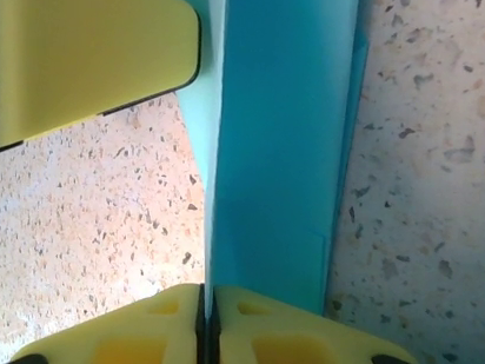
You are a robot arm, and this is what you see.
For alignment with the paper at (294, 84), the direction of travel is right.
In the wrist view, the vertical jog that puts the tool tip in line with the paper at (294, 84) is 3.9 cm up.
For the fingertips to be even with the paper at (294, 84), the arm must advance 2.4 cm.
